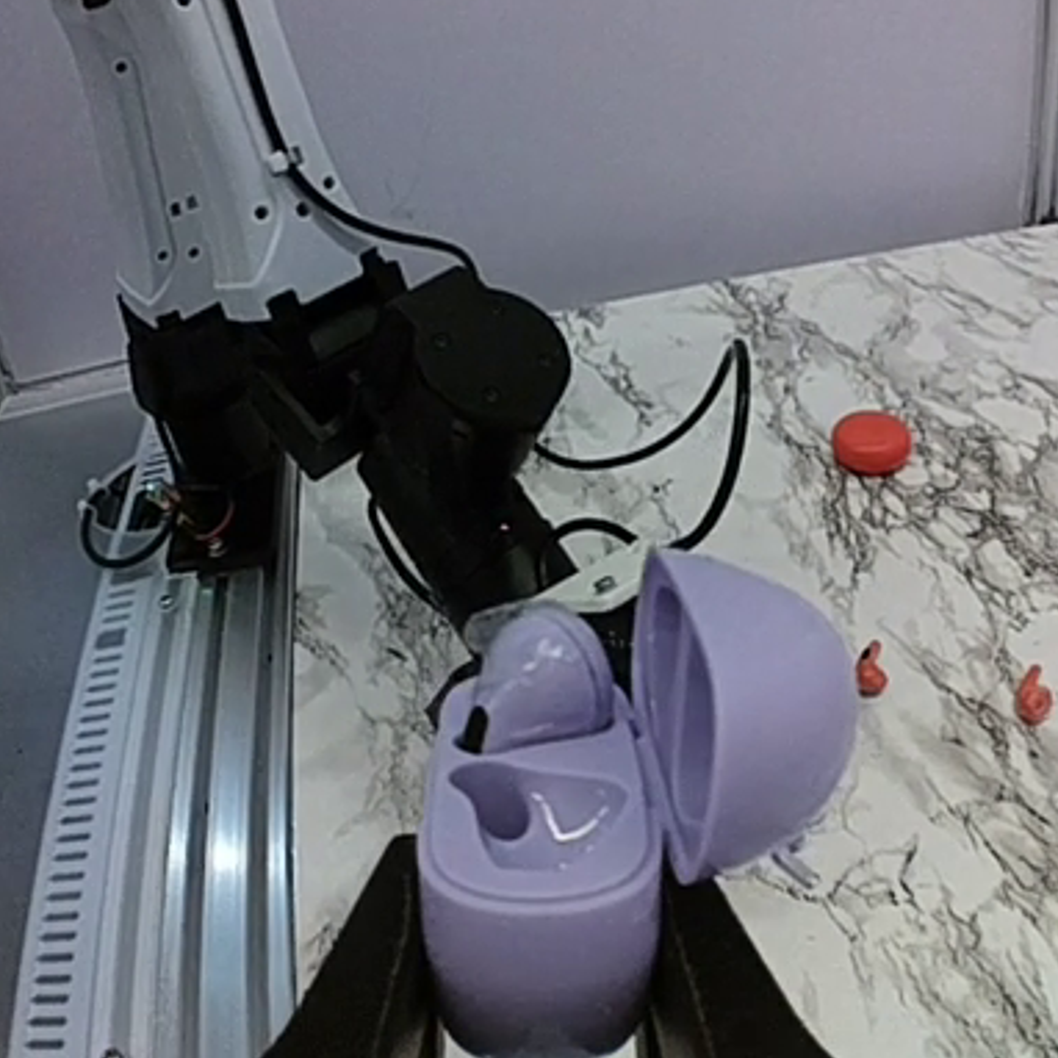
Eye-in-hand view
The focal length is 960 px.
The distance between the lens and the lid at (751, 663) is 3 inches.
